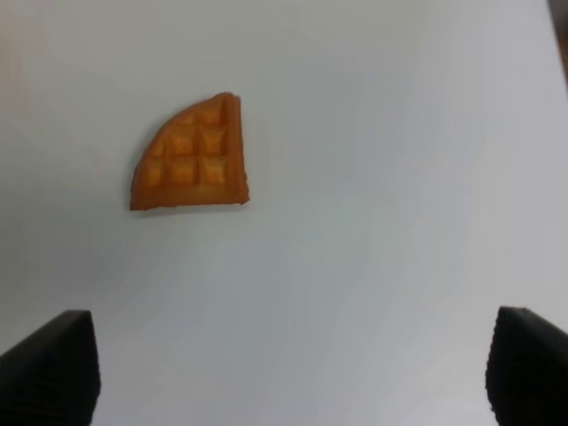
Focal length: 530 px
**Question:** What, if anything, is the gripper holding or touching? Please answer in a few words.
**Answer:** Nothing; the gripper is empty.

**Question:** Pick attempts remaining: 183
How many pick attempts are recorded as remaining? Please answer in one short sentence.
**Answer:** There are 183 pick attempts remaining.

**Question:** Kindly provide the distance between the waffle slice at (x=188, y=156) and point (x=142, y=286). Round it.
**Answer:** Approx. 4 inches

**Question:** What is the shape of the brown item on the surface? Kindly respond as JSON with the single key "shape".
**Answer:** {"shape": "quarter circle"}

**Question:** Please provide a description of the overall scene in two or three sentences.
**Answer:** A single brown waffle piece with a grid pattern rests on a plain, pale surface. Two black gripper fingers are visible at the lower left and lower right corners. The rest of the surface is largely empty.

